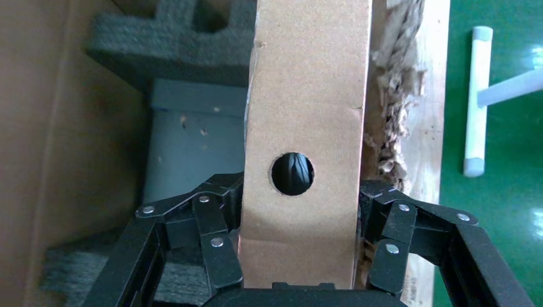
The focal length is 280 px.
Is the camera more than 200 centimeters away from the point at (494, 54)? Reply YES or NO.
NO
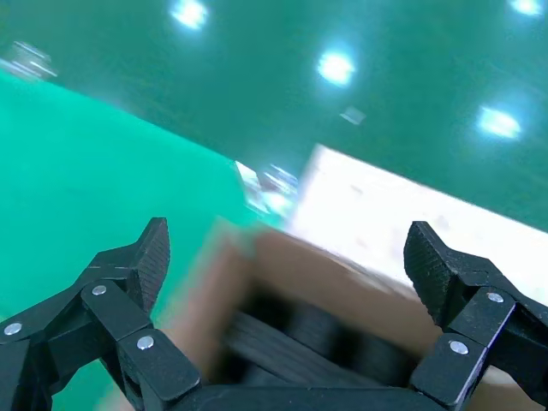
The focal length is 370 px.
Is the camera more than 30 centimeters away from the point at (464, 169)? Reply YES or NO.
YES
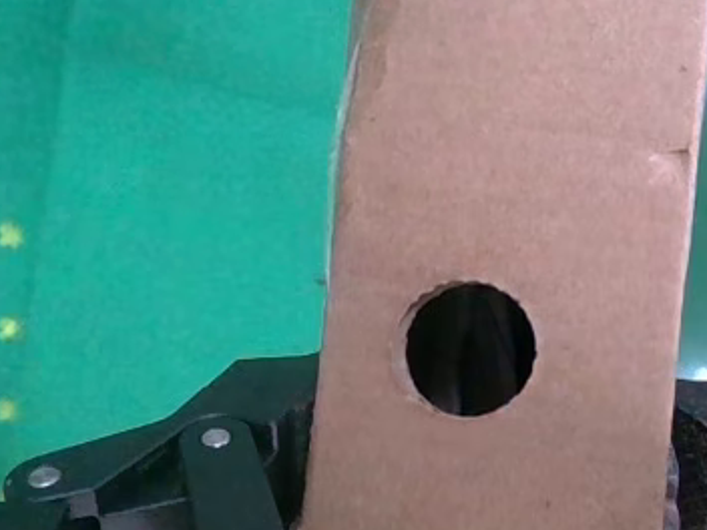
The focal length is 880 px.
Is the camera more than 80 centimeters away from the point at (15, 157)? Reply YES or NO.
NO
